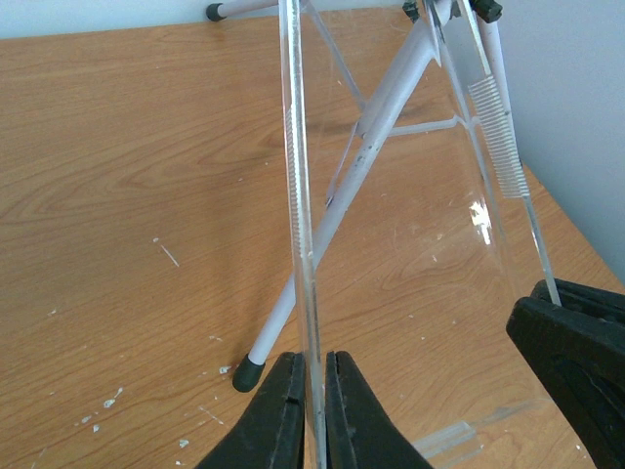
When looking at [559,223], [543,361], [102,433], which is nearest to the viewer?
[543,361]

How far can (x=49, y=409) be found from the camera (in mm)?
255

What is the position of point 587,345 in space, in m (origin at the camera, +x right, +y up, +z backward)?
(0.063, -0.025, -0.085)

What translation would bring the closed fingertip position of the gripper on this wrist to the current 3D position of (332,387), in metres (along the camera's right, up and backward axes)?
(0.003, 0.005, 0.021)

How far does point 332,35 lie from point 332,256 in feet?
1.084

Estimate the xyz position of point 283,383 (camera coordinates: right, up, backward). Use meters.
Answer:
(-0.005, -0.029, -0.074)

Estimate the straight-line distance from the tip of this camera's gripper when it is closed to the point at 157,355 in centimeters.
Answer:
23.4

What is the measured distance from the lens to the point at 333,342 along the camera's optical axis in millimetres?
336

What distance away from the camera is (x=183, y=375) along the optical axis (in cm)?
28.9

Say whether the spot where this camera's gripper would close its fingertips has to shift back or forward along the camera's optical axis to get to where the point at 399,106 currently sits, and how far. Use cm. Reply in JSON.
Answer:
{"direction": "forward", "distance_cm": 15.7}

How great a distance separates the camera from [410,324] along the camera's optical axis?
0.367 meters

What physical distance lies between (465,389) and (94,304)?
1.082 ft

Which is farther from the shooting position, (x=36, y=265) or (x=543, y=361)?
(x=36, y=265)

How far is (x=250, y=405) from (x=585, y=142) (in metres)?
0.596

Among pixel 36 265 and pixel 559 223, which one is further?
pixel 559 223

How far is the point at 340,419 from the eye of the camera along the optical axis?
6.2 centimetres

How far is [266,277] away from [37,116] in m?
0.256

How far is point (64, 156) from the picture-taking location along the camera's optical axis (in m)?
0.337

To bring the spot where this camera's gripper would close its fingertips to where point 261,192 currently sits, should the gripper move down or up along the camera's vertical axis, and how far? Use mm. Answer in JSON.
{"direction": "up", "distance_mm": 77}

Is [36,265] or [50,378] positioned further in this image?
[36,265]

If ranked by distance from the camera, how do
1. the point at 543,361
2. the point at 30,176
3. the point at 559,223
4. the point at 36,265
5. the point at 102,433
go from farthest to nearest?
the point at 559,223 → the point at 30,176 → the point at 36,265 → the point at 102,433 → the point at 543,361

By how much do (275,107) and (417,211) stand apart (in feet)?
0.659

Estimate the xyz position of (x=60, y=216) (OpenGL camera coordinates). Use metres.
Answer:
(-0.206, 0.016, -0.313)

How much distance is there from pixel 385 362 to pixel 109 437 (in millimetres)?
222

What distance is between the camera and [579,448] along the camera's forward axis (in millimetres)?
362

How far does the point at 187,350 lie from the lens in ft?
0.977

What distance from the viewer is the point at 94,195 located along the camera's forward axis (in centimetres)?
32.9
